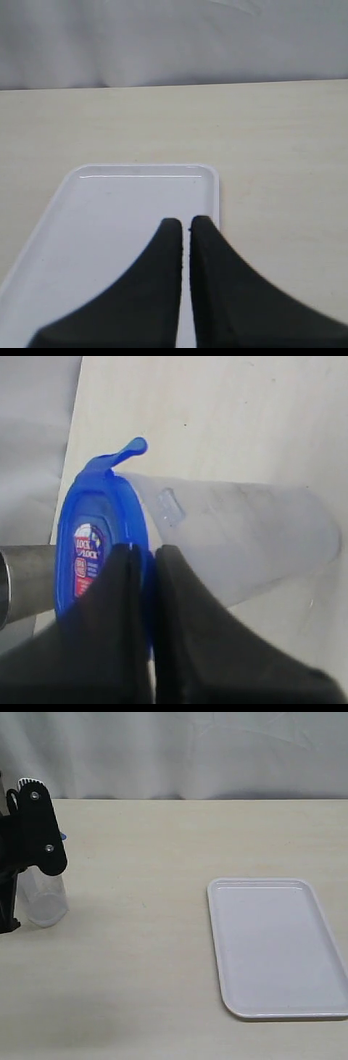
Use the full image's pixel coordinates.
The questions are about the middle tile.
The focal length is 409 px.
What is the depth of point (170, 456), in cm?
40.4
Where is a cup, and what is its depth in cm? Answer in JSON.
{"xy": [12, 583], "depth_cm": 39.1}
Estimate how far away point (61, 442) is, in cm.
55.1
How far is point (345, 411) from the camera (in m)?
0.28
